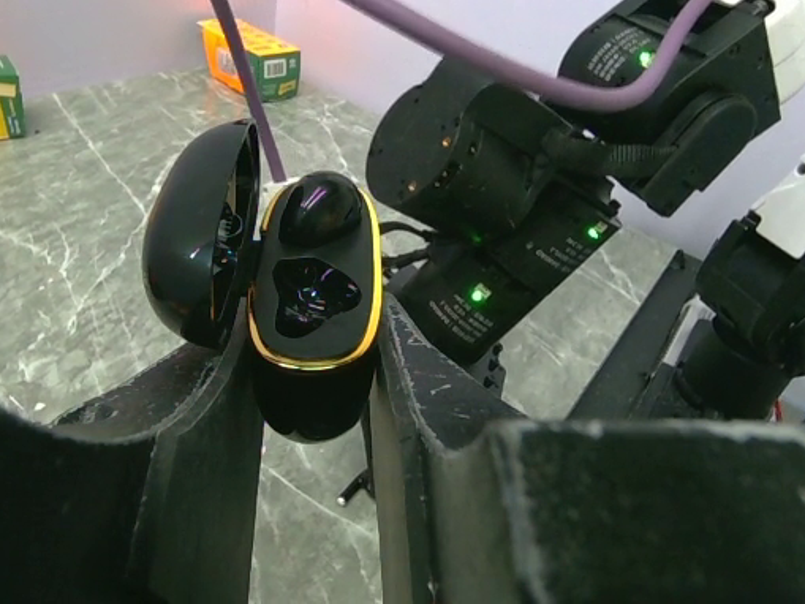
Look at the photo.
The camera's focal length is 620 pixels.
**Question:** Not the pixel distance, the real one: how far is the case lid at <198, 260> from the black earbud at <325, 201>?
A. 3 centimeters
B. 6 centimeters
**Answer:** A. 3 centimeters

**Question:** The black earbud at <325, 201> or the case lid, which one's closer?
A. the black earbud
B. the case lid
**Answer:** B. the case lid

